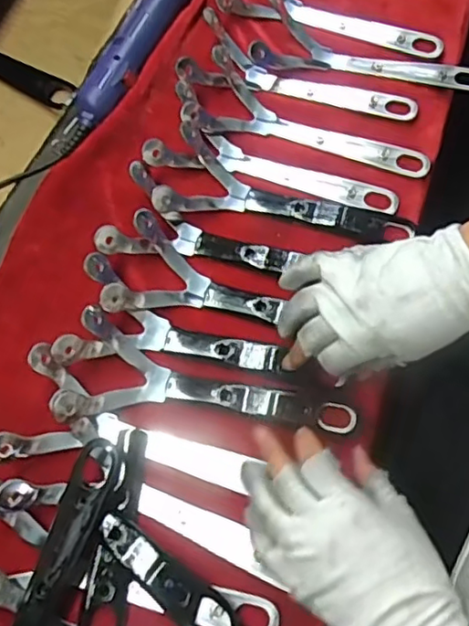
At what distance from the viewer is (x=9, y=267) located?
1.668ft

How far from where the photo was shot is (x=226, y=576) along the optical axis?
0.42 m

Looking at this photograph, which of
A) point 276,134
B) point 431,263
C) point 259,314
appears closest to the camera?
point 431,263

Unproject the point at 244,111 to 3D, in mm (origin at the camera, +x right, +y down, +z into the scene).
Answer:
(10, -190, 549)

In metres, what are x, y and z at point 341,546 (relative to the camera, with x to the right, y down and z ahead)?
(0.062, 0.133, 0.348)

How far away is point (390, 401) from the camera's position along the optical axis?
0.52m

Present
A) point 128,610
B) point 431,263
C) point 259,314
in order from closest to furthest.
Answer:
point 431,263
point 128,610
point 259,314

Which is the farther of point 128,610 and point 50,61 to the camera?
point 50,61

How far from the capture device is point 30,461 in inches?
17.47

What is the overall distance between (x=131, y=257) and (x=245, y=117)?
0.18 meters

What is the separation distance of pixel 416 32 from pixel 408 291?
1.101 ft

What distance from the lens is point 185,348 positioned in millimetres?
476

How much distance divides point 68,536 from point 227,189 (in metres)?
0.30

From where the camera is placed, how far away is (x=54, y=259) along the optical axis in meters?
0.51

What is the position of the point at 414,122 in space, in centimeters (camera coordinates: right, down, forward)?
(16.7, -17.6, 53.4)

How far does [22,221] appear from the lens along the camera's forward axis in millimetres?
523

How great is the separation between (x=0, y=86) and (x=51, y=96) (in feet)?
0.18

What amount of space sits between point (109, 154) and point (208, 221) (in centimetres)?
11.2

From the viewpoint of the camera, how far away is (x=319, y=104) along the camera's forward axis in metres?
0.55

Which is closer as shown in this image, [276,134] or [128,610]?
[128,610]

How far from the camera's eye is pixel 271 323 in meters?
0.48

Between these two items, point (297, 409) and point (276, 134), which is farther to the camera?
point (276, 134)

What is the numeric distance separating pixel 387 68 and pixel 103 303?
1.159 feet
